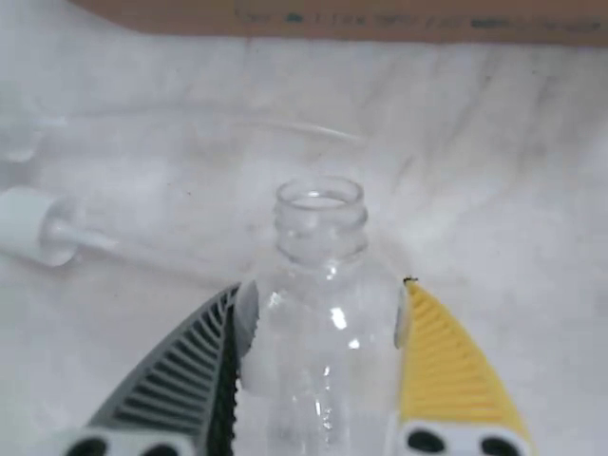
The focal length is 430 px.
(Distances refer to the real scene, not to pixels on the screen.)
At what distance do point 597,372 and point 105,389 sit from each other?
6.88 inches

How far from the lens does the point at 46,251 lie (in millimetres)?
139

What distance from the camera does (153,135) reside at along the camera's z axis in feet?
0.432

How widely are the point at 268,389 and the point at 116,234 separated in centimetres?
6.9

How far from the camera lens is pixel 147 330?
150 mm

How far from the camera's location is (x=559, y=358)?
0.148 meters

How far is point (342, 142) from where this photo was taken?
12.9 centimetres

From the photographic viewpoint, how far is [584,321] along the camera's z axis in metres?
0.144

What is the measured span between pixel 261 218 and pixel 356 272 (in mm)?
34

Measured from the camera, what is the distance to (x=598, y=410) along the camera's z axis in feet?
0.507

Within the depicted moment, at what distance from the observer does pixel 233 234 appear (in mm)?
139

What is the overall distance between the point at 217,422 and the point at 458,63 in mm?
112

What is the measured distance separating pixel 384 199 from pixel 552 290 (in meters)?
0.063

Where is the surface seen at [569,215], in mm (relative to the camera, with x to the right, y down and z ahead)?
(84, -3, 133)

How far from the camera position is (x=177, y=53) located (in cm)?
12.5

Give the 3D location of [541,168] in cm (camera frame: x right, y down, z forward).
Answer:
(7.3, -1.7, 12.9)

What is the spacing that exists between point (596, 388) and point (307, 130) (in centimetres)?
13.5

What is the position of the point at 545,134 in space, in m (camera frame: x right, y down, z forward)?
(0.073, -0.026, 0.126)
